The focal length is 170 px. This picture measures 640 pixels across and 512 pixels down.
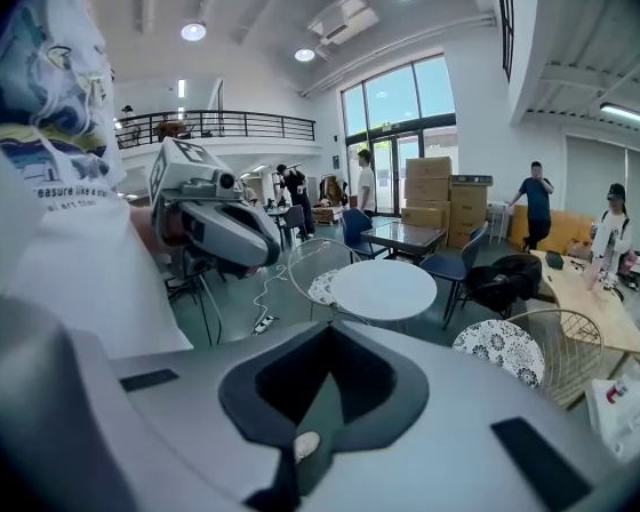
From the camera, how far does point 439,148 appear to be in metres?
3.125

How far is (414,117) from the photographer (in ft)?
10.543

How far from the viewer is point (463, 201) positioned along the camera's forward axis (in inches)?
83.80

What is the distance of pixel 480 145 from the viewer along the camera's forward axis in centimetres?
228.7

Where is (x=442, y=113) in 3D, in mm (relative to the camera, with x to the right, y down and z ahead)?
(2844, -3330, 2685)

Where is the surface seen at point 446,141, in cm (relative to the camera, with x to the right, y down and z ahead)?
(295.8, -269.8, 294.2)

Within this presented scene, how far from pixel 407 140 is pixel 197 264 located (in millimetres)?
5200

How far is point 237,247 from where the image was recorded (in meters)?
0.133

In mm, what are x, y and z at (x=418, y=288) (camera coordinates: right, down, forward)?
(440, 152, 698)

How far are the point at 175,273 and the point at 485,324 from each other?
104.4cm

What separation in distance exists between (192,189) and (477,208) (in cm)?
324.6

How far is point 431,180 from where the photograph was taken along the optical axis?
2.379 m

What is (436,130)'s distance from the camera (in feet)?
9.892

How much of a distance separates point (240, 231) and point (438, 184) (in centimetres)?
318.5

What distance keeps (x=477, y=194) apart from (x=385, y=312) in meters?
2.760

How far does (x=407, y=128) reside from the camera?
3.465 metres

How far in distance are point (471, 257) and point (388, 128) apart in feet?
15.289

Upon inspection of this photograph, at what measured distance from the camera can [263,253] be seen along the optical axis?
0.133m
